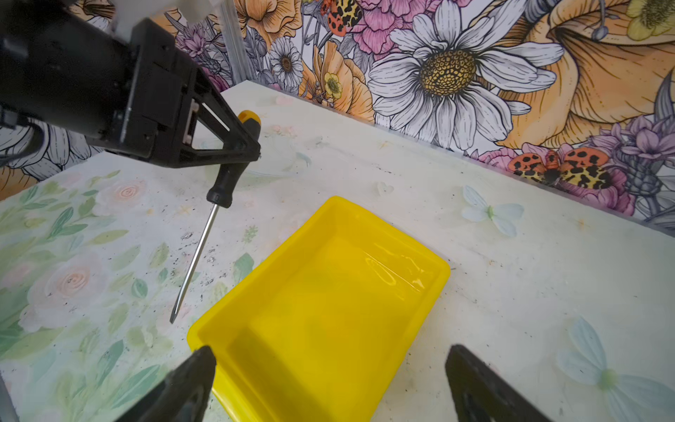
<question>distance camera the yellow bin located at (x=329, y=310)
Round it.</question>
<answer>12 in</answer>
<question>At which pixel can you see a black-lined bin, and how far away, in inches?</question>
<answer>This photo doesn't show any black-lined bin.</answer>
<question>hey which is further back, the spot at pixel (x=505, y=80) or the spot at pixel (x=79, y=376)</question>
<answer>the spot at pixel (x=505, y=80)</answer>
<question>Farther one, the spot at pixel (x=510, y=67) or the spot at pixel (x=565, y=14)?</question>
<answer>the spot at pixel (x=510, y=67)</answer>
<question>i need the depth for the desk located at (x=512, y=292)
Round it.</question>
<answer>13 in</answer>
